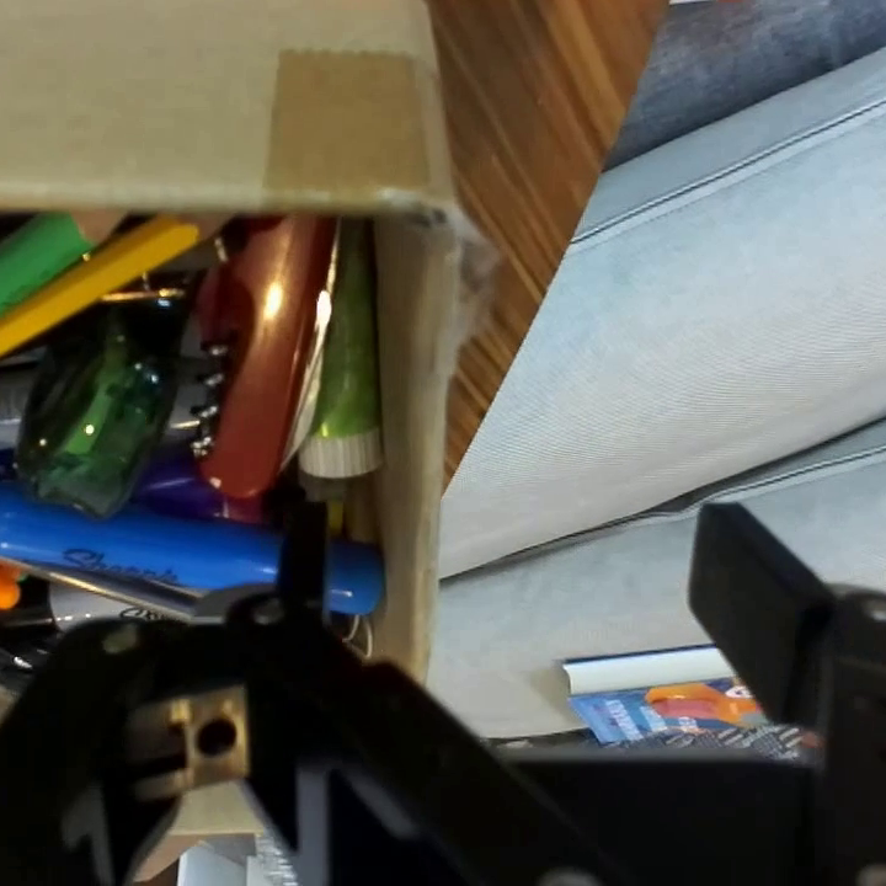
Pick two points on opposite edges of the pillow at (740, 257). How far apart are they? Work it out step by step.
Real size ≈ 26.4 cm
Opposite edges: (691, 134), (815, 443)
Size in the image = √((815 - 691)² + (443 - 134)²) = 333 px
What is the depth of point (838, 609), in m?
0.122
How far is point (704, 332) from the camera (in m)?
0.629
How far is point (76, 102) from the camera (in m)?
0.114
